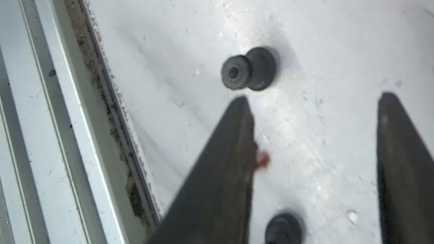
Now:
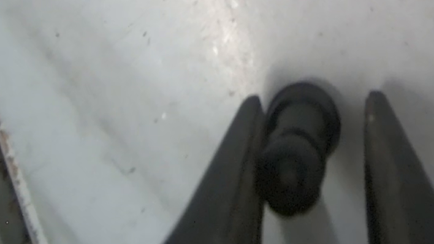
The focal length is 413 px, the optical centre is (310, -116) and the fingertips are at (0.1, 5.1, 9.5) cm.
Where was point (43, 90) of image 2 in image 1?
[138, 68]
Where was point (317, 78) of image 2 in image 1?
[270, 41]
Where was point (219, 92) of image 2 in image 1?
[223, 55]
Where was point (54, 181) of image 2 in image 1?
[145, 116]
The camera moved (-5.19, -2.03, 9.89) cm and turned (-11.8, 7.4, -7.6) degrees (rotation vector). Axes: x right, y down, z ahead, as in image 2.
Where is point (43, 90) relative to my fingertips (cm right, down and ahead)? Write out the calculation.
Same point in image 1: (138, 68)
Lens distortion: small
Without the rotation = (138, 68) rotated by (11.8, -7.4, 7.6) degrees = (67, -45)
Disparity in y = -45 - 90 = -135 px
Pixels from centre = -45 - (-116) = 71 px
Depth = (focal length × move down - pixels from centre × move ahead) / disparity = (413 × (-2.03) - 71 × 9.89) / (-135) = (-838.39 - 702.19) / (-135) = -1540.58 / (-135) = 11.4 cm
Right of the camera ≈ -7.4 cm
Down from the camera ≈ 5.3 cm
From the fingertips = (right, down, depth) - fingertips = (-7.4, 5.3, 11.4) - (0.1, 5.1, 9.5) = (-7.5, 0.2, 1.9) cm
Is that point where the fingertips would close? no
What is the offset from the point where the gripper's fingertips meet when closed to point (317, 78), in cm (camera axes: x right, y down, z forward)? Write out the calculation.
Same point in image 1: (270, 41)
Lens distortion: small
Without the rotation = (270, 41) rotated by (11.8, -7.4, 7.6) degrees = (204, -58)
Disparity in y = -58 - 78 = -136 px
Pixels from centre = -58 - (-116) = 58 px
Depth = (focal length × move down - pixels from centre × move ahead) / disparity = (413 × (-2.03) - 58 × 9.89) / (-136) = (-838.39 - 573.62) / (-136) = -1412.01 / (-136) = 10.4 cm
Right of the camera ≈ 0.2 cm
Down from the camera ≈ 4.6 cm
From the fingertips = (right, down, depth) - fingertips = (0.2, 4.6, 10.4) - (0.1, 5.1, 9.5) = (0.1, -0.5, 0.9) cm
Is that point where the fingertips would close? maybe
